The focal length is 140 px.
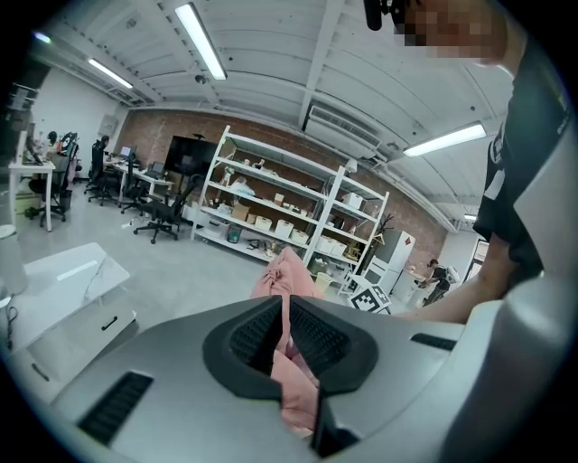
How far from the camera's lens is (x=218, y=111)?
256.8cm

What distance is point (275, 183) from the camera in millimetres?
2823

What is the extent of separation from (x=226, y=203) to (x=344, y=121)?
2933mm

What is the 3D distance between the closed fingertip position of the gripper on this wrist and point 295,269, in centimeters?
54.0

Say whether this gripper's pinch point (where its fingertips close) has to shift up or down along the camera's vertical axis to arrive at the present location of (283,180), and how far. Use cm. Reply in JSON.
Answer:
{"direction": "up", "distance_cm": 89.0}

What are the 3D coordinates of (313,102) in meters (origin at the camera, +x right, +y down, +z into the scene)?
(0.431, -2.333, 1.966)

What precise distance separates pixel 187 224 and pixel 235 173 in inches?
69.35

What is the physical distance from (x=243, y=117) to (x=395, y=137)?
332.7 centimetres

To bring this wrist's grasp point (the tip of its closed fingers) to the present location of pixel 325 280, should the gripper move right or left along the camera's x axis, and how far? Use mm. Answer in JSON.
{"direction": "right", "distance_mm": 615}

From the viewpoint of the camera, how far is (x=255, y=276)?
2.192m

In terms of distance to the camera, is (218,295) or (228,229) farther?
(228,229)

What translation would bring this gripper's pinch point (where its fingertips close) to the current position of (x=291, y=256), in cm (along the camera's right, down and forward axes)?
(-0.4, 7.8, 55.0)

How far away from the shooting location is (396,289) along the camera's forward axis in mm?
3509

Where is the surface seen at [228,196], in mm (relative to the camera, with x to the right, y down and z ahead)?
(-1385, -741, 2898)

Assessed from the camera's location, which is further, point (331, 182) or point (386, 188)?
point (386, 188)

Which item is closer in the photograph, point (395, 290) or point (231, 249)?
point (231, 249)

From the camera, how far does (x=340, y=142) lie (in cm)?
253.9

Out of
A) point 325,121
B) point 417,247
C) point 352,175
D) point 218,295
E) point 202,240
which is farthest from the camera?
point 417,247

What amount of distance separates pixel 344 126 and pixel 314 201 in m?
1.662

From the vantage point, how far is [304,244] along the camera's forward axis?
8.043ft

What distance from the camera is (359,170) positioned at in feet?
10.151

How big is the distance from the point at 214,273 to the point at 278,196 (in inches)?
69.66

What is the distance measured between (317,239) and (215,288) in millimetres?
1786

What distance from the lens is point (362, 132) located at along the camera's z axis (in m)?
2.070

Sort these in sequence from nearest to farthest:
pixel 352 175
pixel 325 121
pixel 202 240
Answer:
pixel 325 121 → pixel 202 240 → pixel 352 175

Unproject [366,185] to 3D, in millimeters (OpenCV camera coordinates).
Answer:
(1945, -1121, 3170)

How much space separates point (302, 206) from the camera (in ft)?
10.112
